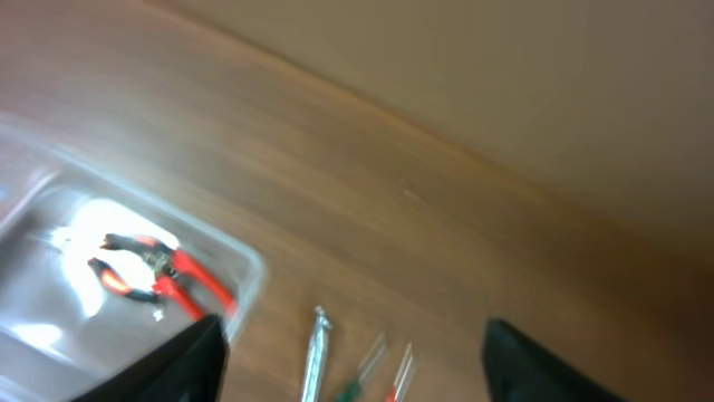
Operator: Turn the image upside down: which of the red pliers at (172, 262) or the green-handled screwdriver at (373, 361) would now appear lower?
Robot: The red pliers
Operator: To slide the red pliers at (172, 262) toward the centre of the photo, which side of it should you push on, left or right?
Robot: Left
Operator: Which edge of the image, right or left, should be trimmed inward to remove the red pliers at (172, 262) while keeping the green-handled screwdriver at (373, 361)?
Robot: Left
